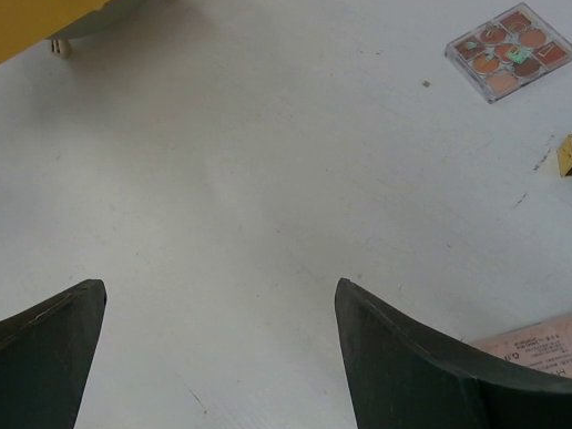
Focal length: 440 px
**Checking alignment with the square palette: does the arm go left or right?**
right

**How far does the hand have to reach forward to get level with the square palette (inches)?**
10.6

